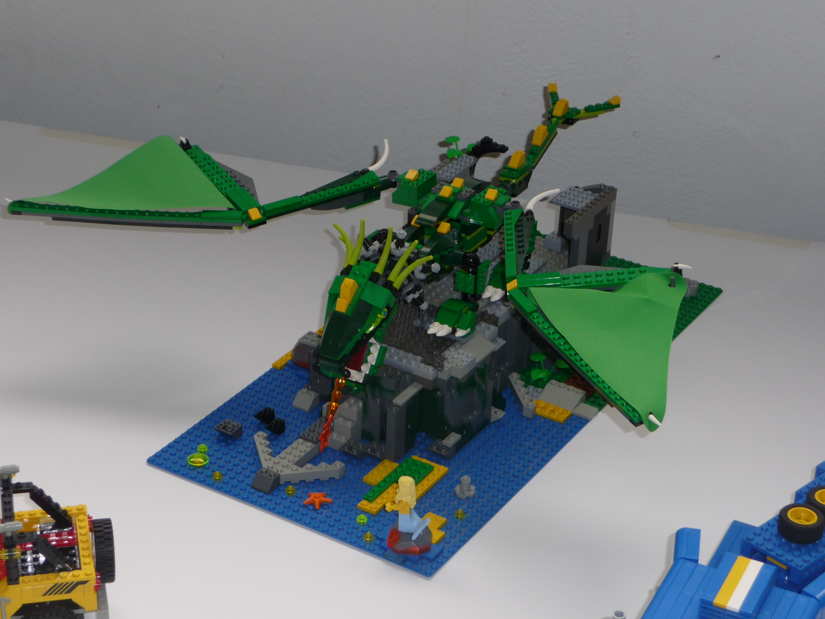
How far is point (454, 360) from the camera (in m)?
1.550
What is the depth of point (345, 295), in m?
1.513
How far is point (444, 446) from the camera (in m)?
1.549
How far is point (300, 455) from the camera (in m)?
1.527
